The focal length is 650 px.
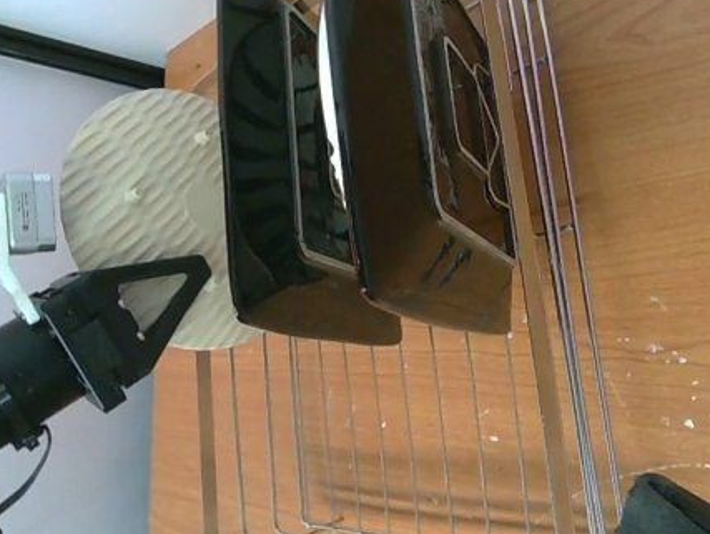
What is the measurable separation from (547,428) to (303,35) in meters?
0.239

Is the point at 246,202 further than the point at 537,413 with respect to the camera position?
No

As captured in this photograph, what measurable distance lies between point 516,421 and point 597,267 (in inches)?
4.51

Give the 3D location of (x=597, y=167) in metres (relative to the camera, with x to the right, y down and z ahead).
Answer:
(0.148, -0.061, 0.409)

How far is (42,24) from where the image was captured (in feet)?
2.536

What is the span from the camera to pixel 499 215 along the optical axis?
34.6cm

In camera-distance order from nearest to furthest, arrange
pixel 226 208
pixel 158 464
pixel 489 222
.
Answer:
pixel 226 208, pixel 489 222, pixel 158 464

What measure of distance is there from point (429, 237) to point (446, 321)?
0.153 feet

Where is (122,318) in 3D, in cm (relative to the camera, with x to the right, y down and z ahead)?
(-12.8, 2.8, 34.9)

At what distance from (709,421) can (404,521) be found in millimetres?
238

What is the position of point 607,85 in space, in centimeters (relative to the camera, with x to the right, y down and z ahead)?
(15.3, -11.0, 40.7)

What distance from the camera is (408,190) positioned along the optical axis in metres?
0.251

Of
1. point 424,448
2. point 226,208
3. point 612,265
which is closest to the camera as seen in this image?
point 226,208

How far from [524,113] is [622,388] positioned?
0.186 meters

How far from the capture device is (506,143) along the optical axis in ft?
1.074

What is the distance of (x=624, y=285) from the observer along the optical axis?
0.392 m

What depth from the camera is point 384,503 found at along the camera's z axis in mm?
515

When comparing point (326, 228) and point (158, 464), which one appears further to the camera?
point (158, 464)

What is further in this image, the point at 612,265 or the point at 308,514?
the point at 308,514

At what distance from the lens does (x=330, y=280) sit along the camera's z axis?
35.1 centimetres

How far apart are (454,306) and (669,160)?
0.176 m

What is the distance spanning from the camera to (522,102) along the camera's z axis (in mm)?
445

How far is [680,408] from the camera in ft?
1.196
